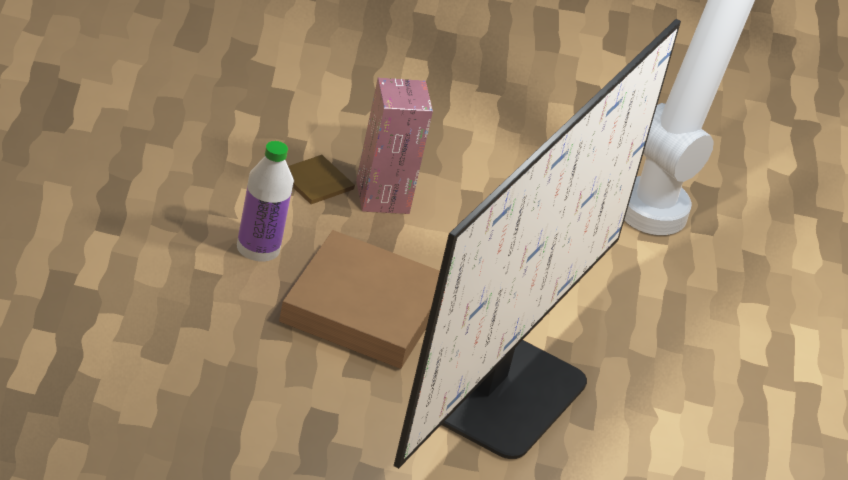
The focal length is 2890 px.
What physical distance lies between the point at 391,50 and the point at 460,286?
104.1 centimetres

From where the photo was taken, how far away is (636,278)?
4111 mm

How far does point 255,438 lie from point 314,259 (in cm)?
34.1

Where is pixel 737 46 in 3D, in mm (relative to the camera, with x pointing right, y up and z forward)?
(503, 310, 4627)

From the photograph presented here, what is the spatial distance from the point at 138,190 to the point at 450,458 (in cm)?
64.4

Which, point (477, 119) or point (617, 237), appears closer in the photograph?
point (617, 237)

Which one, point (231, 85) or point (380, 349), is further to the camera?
point (231, 85)

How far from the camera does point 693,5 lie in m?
4.70

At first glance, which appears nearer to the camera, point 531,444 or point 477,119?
point 531,444

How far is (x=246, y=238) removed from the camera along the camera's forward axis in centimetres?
397.3

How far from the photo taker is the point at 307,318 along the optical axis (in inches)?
152.55

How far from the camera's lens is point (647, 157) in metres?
4.16

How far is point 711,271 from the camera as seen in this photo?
415.5 cm

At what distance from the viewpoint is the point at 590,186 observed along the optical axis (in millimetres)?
3776

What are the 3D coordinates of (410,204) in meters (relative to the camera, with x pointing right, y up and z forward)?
(-0.019, 0.051, 4.120)

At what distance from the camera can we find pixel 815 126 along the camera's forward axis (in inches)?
176.77

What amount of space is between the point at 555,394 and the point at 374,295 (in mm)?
281
